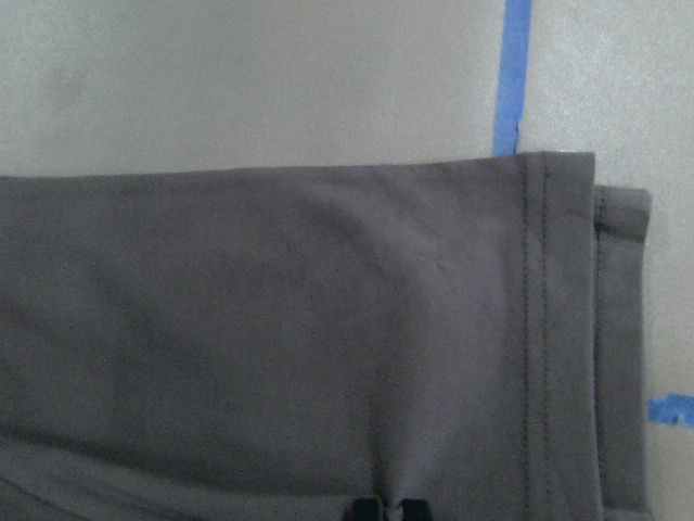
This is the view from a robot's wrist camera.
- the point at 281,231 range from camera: 7.4 in
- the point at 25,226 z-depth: 7.8 in
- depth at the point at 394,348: 6.8 in
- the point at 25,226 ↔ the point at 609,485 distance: 9.0 in
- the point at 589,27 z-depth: 7.7 in
